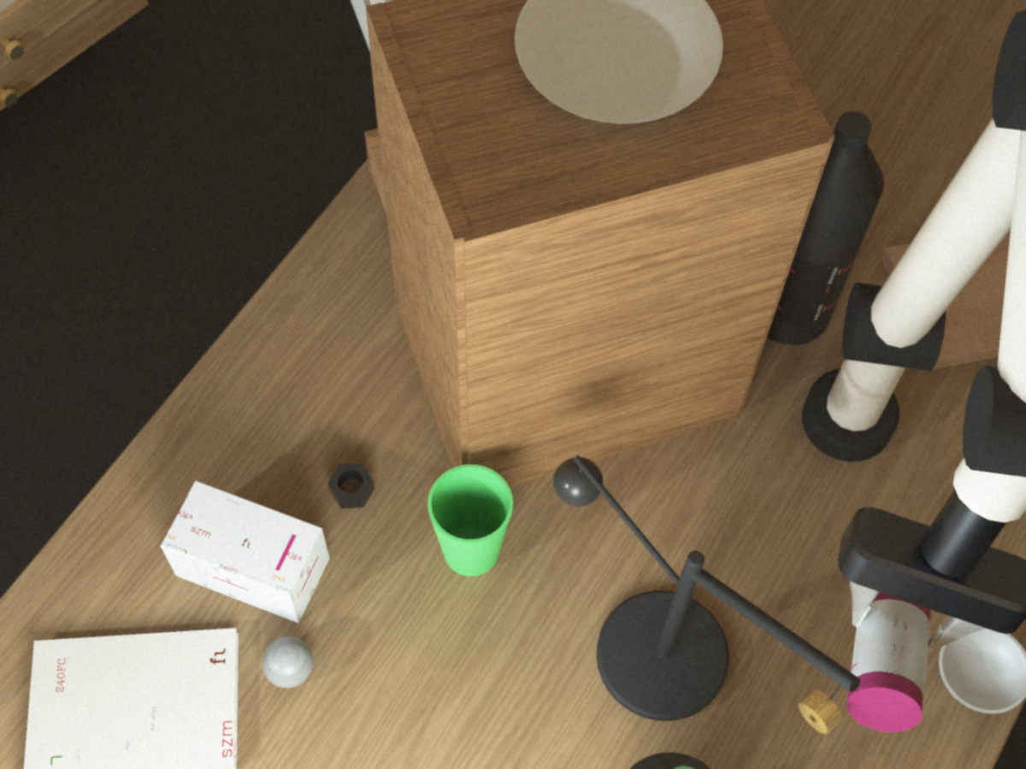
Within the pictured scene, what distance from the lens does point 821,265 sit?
4.600ft

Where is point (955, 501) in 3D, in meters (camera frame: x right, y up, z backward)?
(0.308, -0.082, -1.036)

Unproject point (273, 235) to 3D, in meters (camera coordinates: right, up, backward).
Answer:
(-0.377, 0.235, -2.339)

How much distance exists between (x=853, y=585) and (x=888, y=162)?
68.0cm

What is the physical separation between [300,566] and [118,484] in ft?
0.78

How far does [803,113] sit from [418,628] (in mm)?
598

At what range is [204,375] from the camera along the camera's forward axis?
1.51 metres

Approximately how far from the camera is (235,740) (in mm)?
1338

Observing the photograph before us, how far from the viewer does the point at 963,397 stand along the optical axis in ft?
4.96

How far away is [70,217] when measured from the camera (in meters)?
2.35

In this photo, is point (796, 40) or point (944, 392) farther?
point (796, 40)

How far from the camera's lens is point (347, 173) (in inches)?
94.36

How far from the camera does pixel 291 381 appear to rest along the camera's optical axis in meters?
1.51

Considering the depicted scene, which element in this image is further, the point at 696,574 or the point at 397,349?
the point at 397,349

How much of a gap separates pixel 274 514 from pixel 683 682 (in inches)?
15.89

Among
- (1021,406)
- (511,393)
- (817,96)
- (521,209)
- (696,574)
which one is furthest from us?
(817,96)

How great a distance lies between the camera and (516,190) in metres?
1.07
